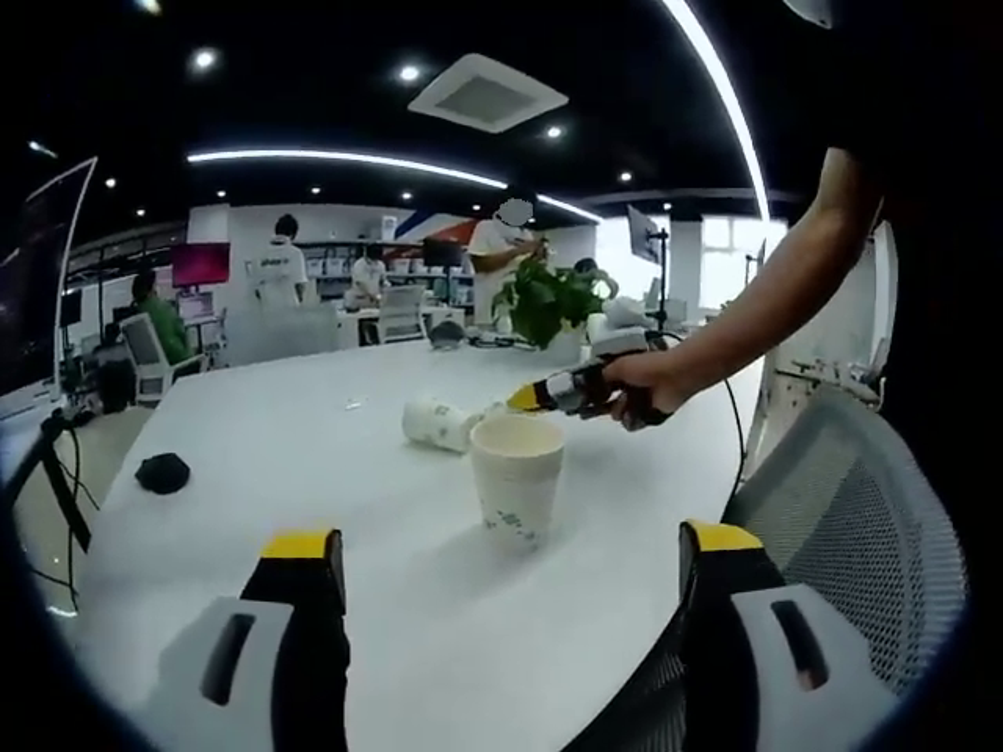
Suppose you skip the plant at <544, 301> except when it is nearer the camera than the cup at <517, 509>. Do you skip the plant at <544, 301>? yes
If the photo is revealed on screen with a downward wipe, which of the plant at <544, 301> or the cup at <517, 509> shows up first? the plant
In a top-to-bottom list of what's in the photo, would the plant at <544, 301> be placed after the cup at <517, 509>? no
